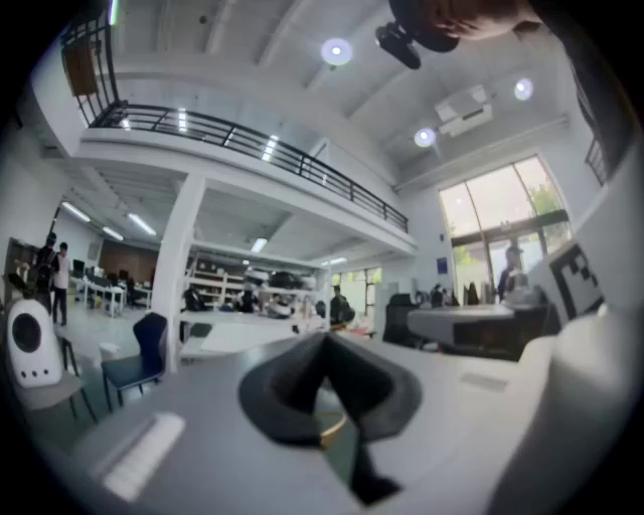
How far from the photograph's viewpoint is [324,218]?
7.927 ft

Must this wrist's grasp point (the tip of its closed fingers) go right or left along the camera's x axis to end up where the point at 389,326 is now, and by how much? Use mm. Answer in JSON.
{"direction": "right", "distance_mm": 896}

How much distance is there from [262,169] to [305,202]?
0.77m

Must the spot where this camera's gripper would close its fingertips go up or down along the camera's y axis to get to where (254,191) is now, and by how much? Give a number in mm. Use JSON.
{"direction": "up", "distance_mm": 912}

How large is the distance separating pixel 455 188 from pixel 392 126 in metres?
2.44

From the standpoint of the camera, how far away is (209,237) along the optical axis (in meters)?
3.57

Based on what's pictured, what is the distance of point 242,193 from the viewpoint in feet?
5.89

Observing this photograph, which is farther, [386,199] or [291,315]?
[386,199]

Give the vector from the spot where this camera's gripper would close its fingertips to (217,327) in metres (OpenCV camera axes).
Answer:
(-0.895, 0.535, 0.962)

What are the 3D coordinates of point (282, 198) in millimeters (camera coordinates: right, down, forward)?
(-553, -820, 1968)

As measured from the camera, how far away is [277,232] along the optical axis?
10.519ft

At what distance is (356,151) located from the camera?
3514mm

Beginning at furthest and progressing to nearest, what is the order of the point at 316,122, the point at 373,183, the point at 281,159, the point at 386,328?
the point at 373,183 → the point at 316,122 → the point at 281,159 → the point at 386,328

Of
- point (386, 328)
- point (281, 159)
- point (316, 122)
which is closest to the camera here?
point (386, 328)

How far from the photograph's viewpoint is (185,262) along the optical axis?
51.85 inches

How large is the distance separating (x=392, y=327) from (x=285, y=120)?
484.9 cm

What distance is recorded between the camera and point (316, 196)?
2272 mm

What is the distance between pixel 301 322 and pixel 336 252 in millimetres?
2577

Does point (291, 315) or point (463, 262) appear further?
point (463, 262)

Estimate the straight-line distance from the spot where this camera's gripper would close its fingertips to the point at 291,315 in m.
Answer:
2.11

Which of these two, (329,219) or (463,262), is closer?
(329,219)

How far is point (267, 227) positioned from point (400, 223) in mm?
3677

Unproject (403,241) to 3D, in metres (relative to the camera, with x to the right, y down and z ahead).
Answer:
(2.067, -0.421, 3.626)

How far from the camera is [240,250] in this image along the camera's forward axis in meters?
1.73

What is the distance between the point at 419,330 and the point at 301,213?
2.34 metres

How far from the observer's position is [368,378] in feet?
0.20

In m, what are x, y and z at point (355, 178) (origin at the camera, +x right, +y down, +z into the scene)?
(0.816, -1.968, 3.443)
